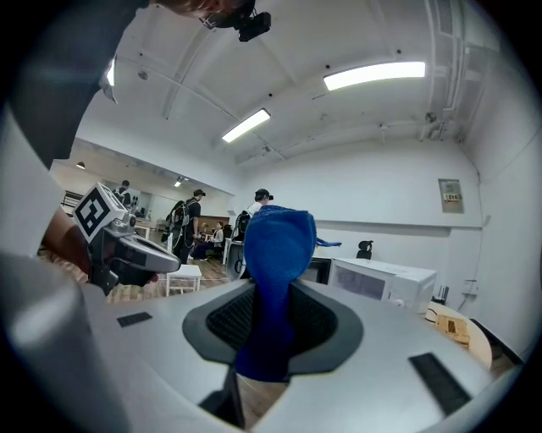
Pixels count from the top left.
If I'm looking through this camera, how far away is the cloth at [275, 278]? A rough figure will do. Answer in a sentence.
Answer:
From where the picture was taken, the cloth at [275, 278] is about 0.1 m away.
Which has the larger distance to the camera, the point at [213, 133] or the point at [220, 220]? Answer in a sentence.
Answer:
Measured from the camera, the farther of the point at [213, 133] and the point at [220, 220] is the point at [220, 220].
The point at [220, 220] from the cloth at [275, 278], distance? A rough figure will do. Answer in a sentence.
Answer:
The cloth at [275, 278] lies at a distance from the point at [220, 220] of about 4.4 m.
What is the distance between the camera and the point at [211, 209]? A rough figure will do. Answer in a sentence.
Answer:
The camera sees the point at [211, 209] at a depth of 4.4 m.
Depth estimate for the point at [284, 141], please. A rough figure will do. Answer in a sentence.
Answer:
The point at [284, 141] sits 2.8 m from the camera.
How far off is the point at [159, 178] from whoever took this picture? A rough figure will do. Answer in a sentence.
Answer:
The distance from the camera to the point at [159, 178] is 3.6 m.
